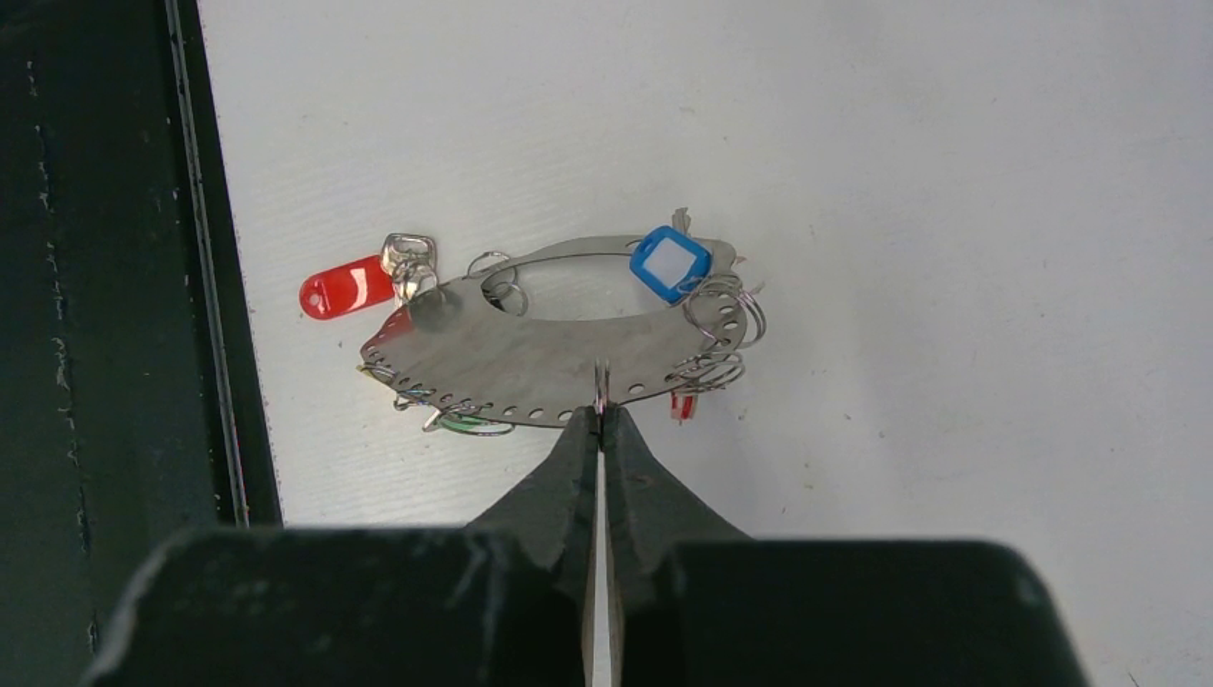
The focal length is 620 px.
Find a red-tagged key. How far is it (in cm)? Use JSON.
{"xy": [351, 286], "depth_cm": 29.1}
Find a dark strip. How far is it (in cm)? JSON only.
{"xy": [100, 286], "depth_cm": 29.8}
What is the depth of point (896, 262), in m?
0.28
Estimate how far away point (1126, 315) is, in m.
0.28
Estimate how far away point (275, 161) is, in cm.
30.2
